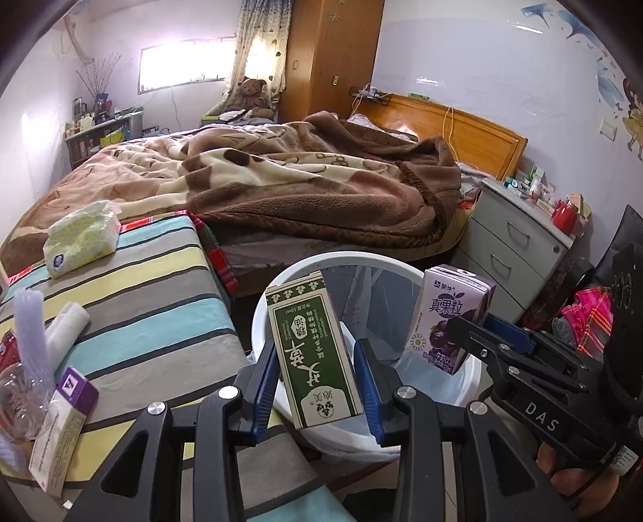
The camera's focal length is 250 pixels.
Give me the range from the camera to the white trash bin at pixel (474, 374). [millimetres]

Roughly 197mm from the viewpoint.

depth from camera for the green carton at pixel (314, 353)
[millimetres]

Roughly 104mm.

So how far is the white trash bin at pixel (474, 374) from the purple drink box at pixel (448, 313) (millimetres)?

Close to 103mm.

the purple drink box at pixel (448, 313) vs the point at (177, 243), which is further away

The point at (177, 243) sits farther back.

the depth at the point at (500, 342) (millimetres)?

Close to 114mm.

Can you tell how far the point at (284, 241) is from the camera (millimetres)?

That's 496mm.

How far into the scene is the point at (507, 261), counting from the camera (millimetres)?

674mm.

